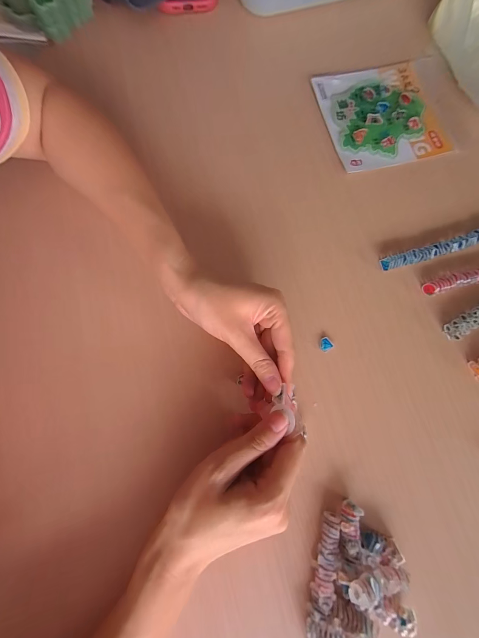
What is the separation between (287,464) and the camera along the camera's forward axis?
18.2cm

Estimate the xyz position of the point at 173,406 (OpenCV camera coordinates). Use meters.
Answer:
(-0.064, 0.084, 0.258)

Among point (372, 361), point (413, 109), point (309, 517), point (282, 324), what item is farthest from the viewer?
point (413, 109)

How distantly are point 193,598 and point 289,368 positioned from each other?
20.6cm

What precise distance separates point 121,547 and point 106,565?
0.055 ft

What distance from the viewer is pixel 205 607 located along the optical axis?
21.8 centimetres

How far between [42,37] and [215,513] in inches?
21.02

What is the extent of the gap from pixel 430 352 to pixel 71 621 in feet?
1.243

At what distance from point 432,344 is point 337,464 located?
15.2 centimetres

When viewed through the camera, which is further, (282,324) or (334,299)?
(334,299)

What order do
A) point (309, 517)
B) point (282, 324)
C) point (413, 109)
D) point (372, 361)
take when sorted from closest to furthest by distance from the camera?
point (282, 324) → point (309, 517) → point (372, 361) → point (413, 109)

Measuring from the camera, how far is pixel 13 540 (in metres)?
0.231

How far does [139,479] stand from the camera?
0.765 feet

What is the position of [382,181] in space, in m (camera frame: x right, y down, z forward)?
(0.160, -0.155, 0.298)

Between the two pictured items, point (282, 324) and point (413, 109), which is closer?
point (282, 324)

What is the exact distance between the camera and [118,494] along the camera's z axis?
233 millimetres

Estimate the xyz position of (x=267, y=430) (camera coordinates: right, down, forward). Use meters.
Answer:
(0.020, 0.080, 0.191)

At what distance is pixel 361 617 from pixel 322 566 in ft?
0.147

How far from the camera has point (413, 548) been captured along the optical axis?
0.233 m

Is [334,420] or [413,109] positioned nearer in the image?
[334,420]

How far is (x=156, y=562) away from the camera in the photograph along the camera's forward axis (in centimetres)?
17.8

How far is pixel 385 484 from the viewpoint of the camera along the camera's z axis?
0.244m

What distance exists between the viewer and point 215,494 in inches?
6.95
